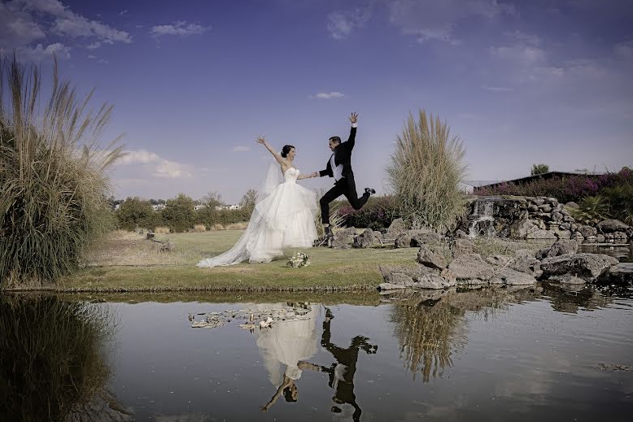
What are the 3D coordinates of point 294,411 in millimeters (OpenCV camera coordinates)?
(-179, 1671, 4178)

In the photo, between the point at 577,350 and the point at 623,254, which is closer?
the point at 577,350

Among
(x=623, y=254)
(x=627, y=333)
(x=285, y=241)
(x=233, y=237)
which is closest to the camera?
(x=627, y=333)

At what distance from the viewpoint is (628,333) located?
6.38m

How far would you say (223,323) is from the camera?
23.8 ft

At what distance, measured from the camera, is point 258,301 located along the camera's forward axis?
8.94 metres

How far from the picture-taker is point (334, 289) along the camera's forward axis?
10.0 metres

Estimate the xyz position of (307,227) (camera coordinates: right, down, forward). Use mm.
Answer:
(-199, 384, 11809)

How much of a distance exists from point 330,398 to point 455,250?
27.5 feet

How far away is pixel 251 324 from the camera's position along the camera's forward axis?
23.0 ft

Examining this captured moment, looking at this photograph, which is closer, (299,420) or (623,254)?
(299,420)

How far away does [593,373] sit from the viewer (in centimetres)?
494

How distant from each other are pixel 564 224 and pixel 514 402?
2093 centimetres

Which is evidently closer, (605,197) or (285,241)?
(285,241)

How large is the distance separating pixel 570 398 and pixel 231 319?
4.66m

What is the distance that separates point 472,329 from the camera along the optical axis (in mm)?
6745

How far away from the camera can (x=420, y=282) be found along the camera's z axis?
10.3 meters

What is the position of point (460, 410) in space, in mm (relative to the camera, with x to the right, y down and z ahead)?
(1194, 1647, 4109)

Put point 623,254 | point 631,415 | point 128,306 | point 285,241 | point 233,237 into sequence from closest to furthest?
point 631,415 → point 128,306 → point 285,241 → point 623,254 → point 233,237

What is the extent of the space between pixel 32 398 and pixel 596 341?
6178 millimetres

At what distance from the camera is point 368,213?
29.0m

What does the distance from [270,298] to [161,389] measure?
4.55 meters

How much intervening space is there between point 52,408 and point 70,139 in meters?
7.28
